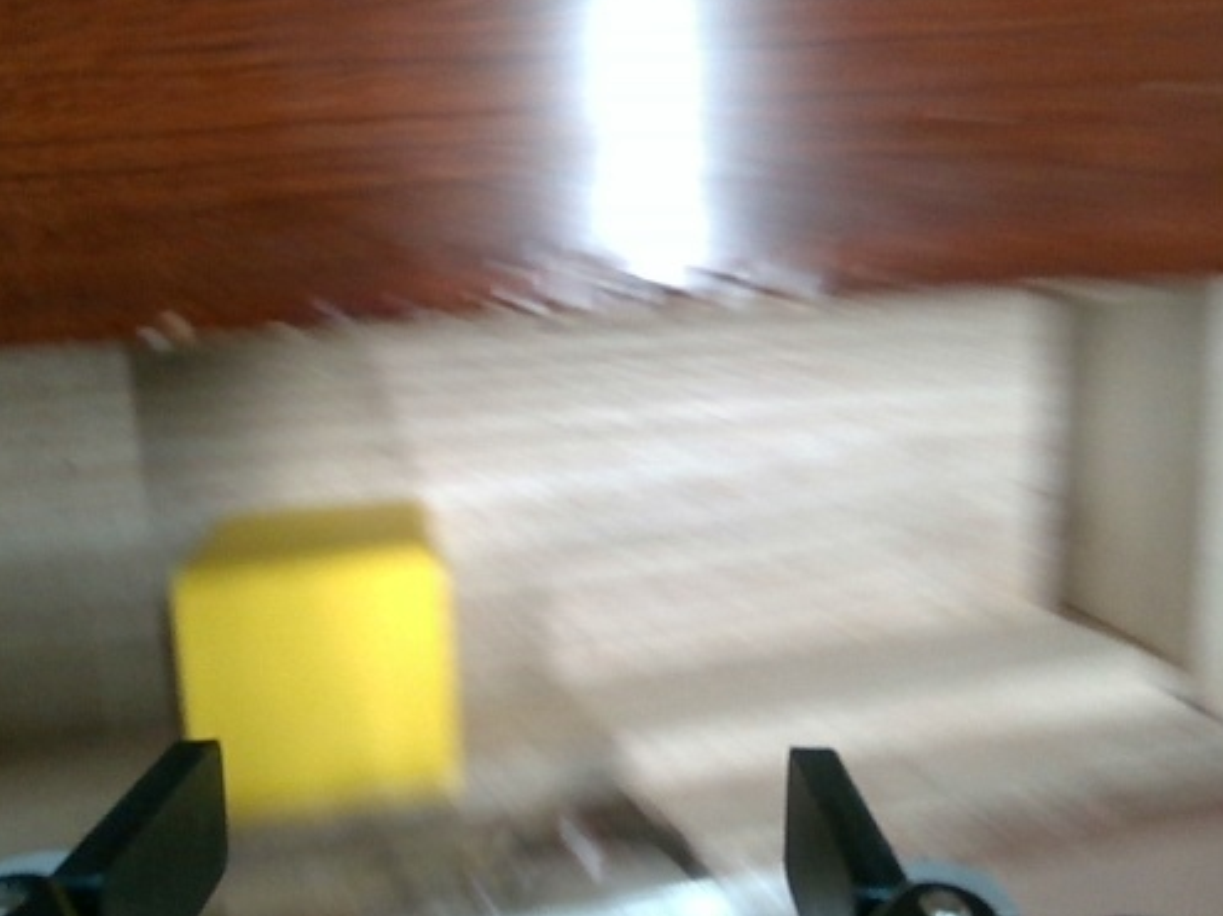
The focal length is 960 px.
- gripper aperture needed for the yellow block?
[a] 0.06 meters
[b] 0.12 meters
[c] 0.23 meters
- a
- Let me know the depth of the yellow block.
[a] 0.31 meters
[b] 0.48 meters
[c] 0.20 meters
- c
